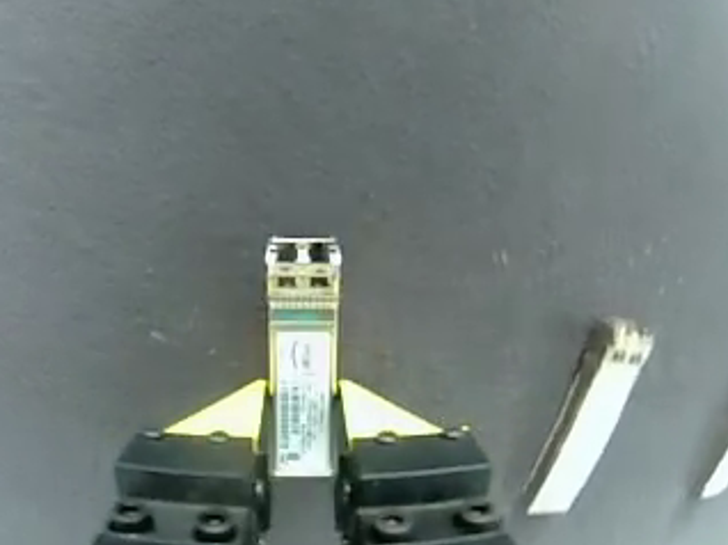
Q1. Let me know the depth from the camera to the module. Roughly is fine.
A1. 10 cm

